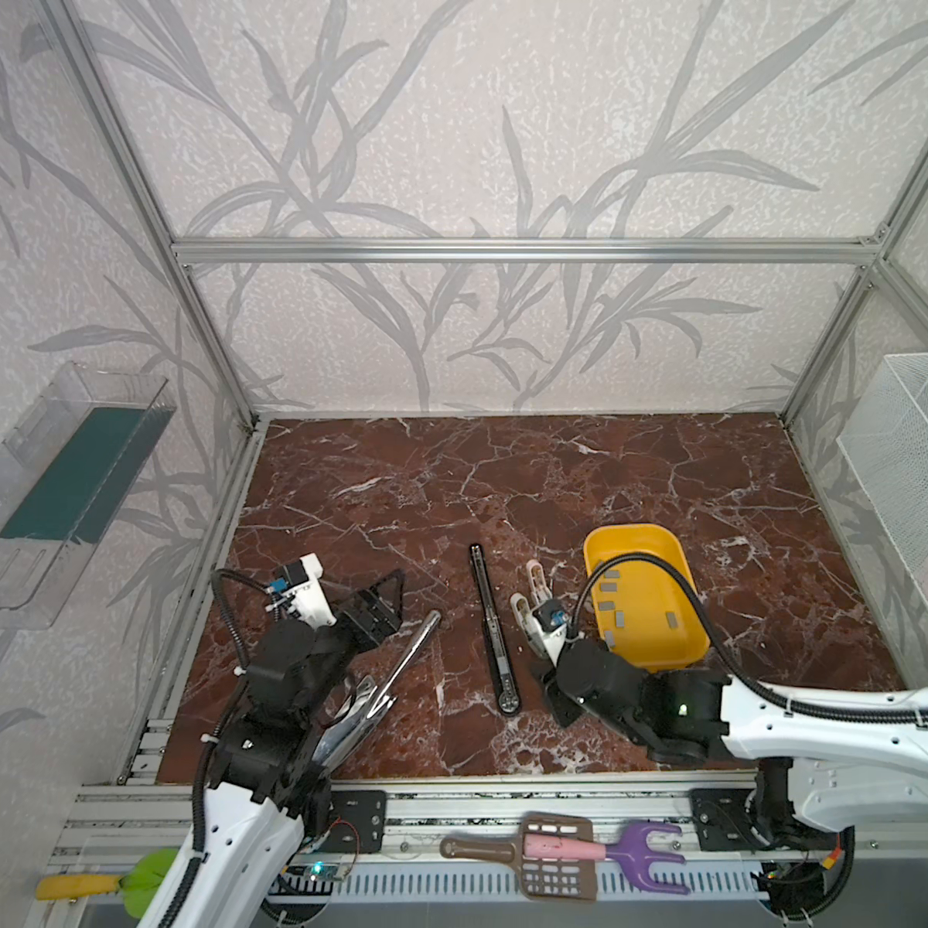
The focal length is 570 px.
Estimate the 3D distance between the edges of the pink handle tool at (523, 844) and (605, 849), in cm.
10.3
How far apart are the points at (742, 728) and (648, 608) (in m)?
0.430
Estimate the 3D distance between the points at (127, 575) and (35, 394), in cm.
31.6
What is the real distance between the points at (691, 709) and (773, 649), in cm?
44.1
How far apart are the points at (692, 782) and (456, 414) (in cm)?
82.0
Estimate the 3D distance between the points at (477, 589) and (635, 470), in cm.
41.6
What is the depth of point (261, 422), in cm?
126.1
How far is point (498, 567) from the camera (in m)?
1.003
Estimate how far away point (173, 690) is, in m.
0.886
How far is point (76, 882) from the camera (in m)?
0.692
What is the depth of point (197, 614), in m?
0.970
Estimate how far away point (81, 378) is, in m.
0.776
